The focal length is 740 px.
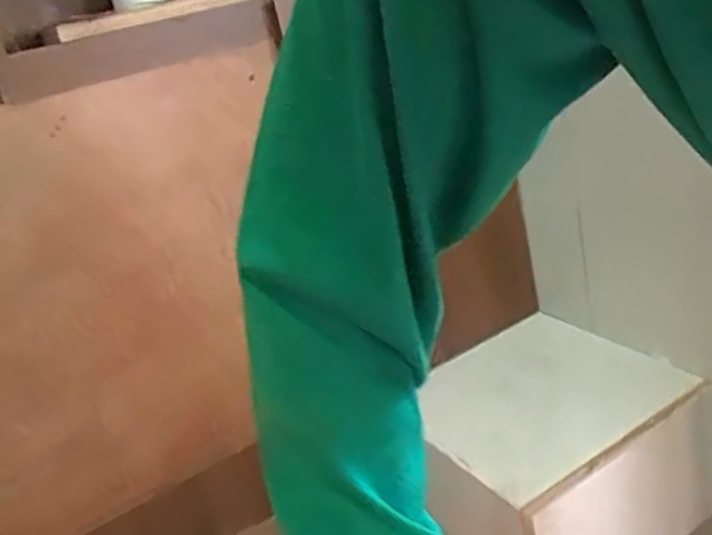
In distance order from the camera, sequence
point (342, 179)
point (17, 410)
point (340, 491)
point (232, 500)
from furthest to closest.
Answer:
point (232, 500) > point (17, 410) > point (340, 491) > point (342, 179)

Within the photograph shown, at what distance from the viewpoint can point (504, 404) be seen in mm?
1156

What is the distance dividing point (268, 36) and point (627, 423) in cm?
75.2

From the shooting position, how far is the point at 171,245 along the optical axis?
95.6 cm

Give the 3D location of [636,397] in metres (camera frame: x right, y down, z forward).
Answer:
(0.420, 0.194, 1.101)

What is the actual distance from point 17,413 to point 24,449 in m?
0.05

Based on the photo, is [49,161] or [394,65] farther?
[49,161]

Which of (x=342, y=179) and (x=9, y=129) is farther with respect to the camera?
(x=9, y=129)

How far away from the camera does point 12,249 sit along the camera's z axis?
868 millimetres

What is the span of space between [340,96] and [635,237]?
899 mm

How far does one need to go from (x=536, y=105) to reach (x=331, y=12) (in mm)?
88

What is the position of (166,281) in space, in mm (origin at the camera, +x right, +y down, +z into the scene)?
(-239, 16, 954)

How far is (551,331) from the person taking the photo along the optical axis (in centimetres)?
119.8

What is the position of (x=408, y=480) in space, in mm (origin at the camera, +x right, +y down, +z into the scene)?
(25, 101, 361)

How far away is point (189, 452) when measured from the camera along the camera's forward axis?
101.1 centimetres

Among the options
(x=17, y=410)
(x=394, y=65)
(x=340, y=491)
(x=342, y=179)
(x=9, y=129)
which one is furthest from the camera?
(x=17, y=410)

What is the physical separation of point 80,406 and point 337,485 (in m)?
0.70

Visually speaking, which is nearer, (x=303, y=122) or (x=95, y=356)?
(x=303, y=122)

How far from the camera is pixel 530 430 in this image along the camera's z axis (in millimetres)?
1127

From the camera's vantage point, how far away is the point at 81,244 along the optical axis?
902 millimetres

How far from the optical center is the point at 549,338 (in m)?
1.19

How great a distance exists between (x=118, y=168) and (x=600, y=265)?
0.70 meters

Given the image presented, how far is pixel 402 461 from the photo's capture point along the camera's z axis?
0.36 metres
